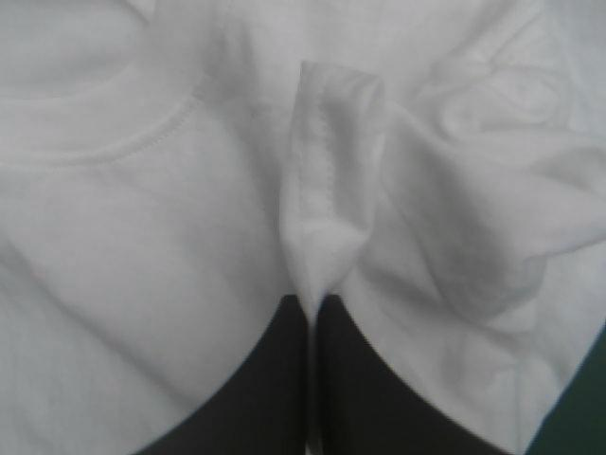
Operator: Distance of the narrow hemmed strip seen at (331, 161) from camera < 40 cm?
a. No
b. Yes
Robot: b.
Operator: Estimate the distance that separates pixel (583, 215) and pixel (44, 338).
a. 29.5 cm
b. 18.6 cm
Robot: b.
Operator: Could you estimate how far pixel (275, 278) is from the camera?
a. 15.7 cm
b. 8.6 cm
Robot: a.
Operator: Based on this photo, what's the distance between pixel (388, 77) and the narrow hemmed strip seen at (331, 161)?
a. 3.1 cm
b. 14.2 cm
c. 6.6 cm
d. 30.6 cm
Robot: a.
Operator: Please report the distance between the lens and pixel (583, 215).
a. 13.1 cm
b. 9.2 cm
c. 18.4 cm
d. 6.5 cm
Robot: a.
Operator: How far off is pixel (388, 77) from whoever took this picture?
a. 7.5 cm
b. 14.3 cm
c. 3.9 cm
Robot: b.
